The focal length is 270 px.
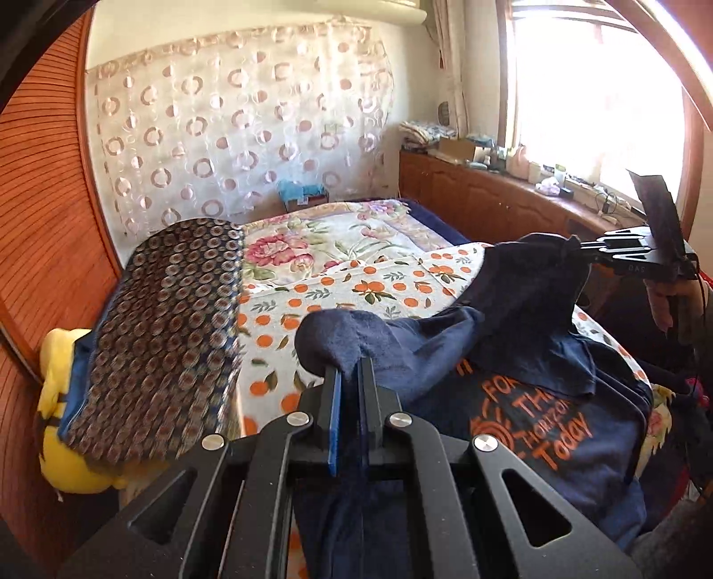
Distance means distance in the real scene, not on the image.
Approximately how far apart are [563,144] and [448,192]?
94.1cm

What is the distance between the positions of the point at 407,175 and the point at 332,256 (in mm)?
1461

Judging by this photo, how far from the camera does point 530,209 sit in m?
1.20

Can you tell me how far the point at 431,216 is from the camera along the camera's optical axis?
4.457 ft

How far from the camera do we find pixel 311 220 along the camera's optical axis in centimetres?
129.3

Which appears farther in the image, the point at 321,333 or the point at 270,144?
the point at 270,144

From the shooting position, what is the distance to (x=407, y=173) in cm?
205.7

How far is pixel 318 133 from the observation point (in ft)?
5.71

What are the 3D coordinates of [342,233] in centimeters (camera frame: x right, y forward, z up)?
(-3.5, 116.8, 28.8)

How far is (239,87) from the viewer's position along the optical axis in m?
1.31

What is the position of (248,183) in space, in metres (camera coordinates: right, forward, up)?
(-0.726, 1.758, 0.839)

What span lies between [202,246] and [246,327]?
0.387ft

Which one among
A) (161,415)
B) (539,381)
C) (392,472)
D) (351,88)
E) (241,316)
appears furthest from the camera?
(351,88)

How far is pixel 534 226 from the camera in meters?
1.21

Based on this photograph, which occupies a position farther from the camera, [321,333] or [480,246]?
[480,246]

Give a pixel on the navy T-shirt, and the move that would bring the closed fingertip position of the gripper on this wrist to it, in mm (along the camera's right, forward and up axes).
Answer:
(535, 410), offset (200, 100, -84)

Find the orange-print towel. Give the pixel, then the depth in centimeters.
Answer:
[357, 285], 41.4 centimeters

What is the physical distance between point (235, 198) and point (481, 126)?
1942 millimetres

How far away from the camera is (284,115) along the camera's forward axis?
1.57 m
